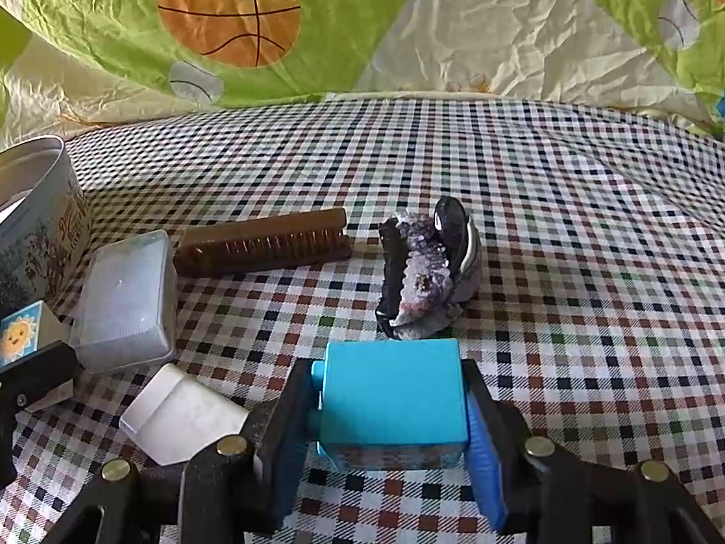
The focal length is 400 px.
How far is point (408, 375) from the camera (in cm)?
10.3
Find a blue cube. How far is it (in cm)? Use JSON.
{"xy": [390, 398], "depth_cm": 9.9}
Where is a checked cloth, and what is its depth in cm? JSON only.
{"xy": [650, 313], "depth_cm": 18.1}
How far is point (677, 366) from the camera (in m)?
0.154
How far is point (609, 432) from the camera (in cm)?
13.5
